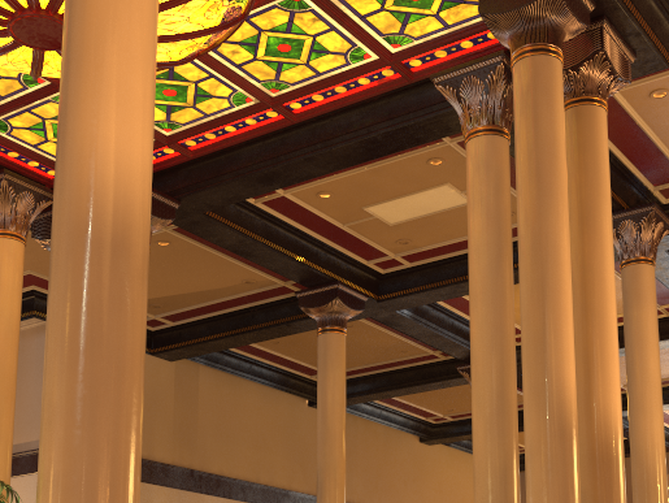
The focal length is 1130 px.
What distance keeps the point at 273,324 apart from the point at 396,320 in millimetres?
1684

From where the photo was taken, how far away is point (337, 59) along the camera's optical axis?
9.82 m

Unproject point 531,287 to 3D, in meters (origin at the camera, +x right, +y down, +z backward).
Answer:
(1.32, 0.24, -7.51)

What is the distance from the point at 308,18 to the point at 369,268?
5392 mm

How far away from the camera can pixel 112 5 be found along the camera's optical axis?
14.6ft

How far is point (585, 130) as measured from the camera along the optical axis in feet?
28.4

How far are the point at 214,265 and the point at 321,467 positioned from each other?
9.39ft

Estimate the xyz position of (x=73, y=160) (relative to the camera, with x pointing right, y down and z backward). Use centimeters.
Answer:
(-93, -31, -423)

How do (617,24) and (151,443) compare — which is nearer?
(617,24)

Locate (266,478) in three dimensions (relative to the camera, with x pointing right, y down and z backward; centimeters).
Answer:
(-106, 370, -1824)

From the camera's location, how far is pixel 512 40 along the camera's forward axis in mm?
8274

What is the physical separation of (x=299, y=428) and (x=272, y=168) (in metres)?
9.06

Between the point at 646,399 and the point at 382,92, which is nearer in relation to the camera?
the point at 382,92

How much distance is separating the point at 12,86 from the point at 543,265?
518 centimetres

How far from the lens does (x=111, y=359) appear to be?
3.96 metres

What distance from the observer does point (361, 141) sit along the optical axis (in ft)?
34.5

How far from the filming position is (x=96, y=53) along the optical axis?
436cm

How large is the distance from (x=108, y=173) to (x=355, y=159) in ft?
22.2

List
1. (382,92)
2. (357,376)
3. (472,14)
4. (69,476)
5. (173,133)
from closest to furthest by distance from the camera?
(69,476), (472,14), (382,92), (173,133), (357,376)

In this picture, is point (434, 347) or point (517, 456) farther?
point (434, 347)

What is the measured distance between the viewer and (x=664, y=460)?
11.0m

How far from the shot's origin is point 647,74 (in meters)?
9.44

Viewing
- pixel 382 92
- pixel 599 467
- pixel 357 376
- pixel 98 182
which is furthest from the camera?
pixel 357 376
